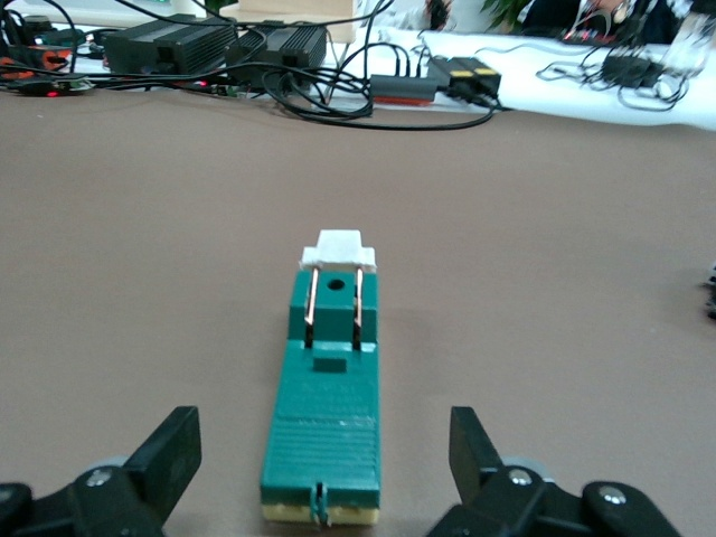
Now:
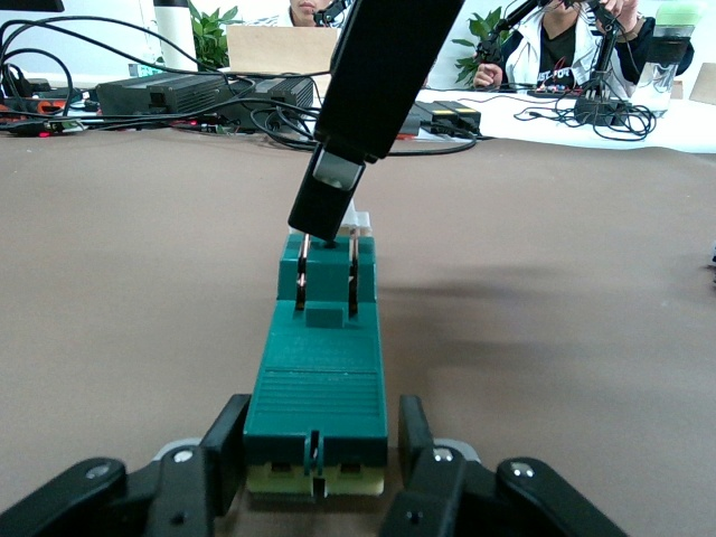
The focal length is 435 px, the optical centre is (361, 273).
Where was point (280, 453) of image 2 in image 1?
[290, 498]
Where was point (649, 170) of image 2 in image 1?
[668, 156]
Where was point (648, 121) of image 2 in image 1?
[679, 85]
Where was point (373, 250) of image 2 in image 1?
[376, 288]
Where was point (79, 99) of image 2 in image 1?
[83, 41]
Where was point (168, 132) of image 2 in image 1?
[178, 94]
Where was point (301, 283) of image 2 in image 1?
[310, 321]
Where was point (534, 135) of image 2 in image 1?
[554, 105]
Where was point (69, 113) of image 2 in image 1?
[76, 67]
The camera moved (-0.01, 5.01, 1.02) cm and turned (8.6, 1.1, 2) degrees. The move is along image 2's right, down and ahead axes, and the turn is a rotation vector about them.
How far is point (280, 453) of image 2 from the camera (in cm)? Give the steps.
Match in image 1: (290, 498)
Lens distortion: small
With the camera's turn undone = (290, 498) rotated by (-8.6, -1.1, -2) degrees = (284, 592)
Shift in y = 592 − 453 = 139 px
Pixels from centre = 592 − 273 = 319 px
Depth = (focal length × move down − pixels from centre × move ahead) ÷ shift = (435 × 5.01 − 319 × 1.02) ÷ 139 = (2179.35 − 325.38) ÷ 139 = 1853.97 ÷ 139 = 13.3 cm
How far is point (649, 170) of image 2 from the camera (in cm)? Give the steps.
Match in image 1: (668, 156)
Lens distortion: small
With the camera's turn undone = (668, 156) rotated by (-8.6, -1.1, -2) degrees = (644, 215)
Shift in y = 215 − 170 = 45 px
Pixels from centre = 215 − 273 = -58 px
Depth = (focal length × move down − pixels from centre × move ahead) ÷ shift = (435 × 5.01 − (-58) × 1.02) ÷ 45 = (2179.35 − (-59.16)) ÷ 45 = 2238.51 ÷ 45 = 49.7 cm
